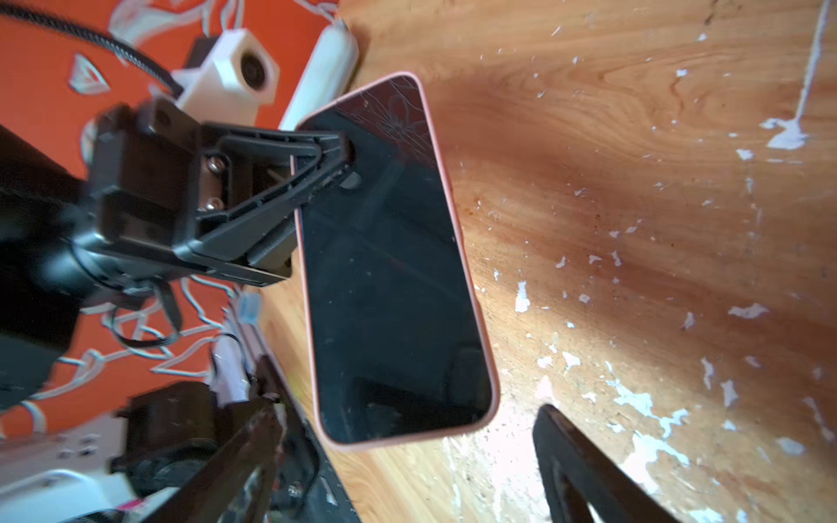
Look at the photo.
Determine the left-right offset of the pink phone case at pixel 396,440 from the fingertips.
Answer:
Left by 0.5 centimetres.
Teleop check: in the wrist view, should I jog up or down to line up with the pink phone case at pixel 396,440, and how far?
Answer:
Down by 1.0 centimetres.
